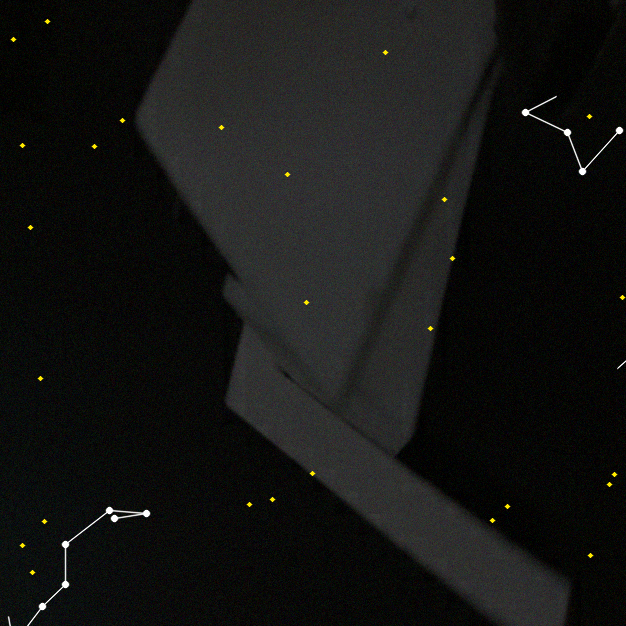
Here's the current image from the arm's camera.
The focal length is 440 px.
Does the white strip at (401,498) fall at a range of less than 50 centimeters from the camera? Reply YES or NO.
YES
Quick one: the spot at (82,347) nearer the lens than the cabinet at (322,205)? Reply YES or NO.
NO
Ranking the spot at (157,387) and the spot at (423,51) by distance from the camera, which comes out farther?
spot at (157,387)
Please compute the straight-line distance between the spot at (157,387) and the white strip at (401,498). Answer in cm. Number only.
15.1
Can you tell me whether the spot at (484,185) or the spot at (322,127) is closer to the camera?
spot at (322,127)
